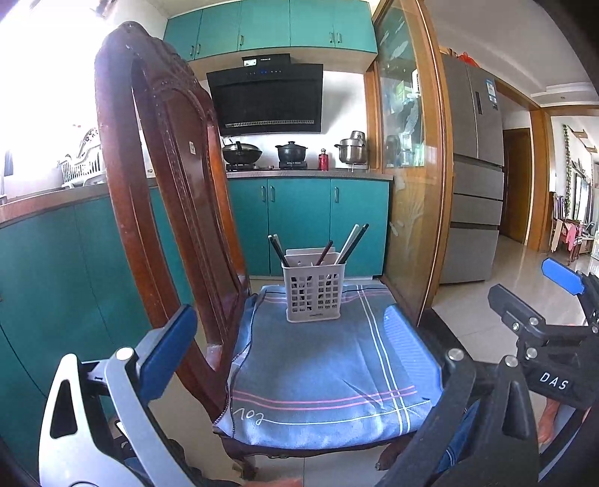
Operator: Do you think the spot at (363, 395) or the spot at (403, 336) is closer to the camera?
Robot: The spot at (403, 336)
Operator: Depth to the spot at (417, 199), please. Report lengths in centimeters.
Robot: 113.0 cm
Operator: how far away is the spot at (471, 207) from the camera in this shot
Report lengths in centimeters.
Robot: 128.6 cm
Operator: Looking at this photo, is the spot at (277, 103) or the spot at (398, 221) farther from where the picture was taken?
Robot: The spot at (277, 103)
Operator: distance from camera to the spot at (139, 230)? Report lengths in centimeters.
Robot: 18.1 cm
